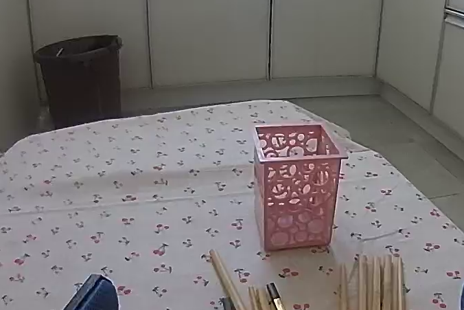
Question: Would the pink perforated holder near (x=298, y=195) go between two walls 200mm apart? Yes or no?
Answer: yes

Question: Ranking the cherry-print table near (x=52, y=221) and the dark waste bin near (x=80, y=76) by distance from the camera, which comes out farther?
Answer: the dark waste bin

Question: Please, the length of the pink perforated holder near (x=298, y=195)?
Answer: 125mm

